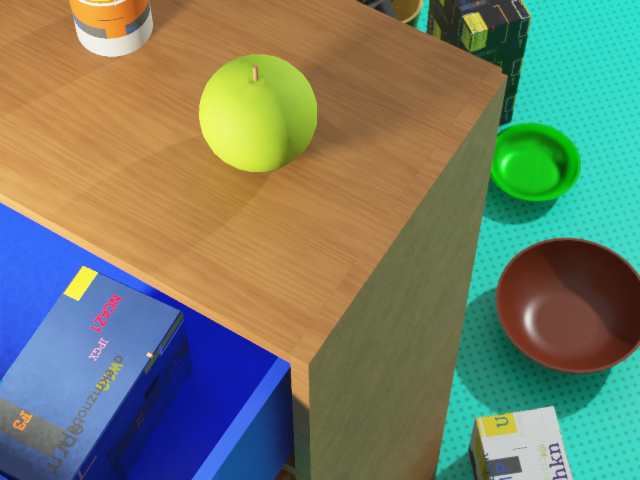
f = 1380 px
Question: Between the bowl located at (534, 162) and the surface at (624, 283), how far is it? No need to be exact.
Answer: The Euclidean distance from the surface at (624, 283) to the bowl located at (534, 162) measures 17 centimeters.

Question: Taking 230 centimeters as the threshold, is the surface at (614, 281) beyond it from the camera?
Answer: no

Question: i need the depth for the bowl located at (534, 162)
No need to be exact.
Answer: Seen from the camera, the bowl located at (534, 162) lies at a depth of 143 centimeters.

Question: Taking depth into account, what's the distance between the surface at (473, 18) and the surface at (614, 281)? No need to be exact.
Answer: The distance of the surface at (473, 18) from the surface at (614, 281) is about 29 centimeters.

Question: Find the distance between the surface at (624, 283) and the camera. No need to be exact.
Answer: From the look of it, the surface at (624, 283) is 132 centimeters from the camera.

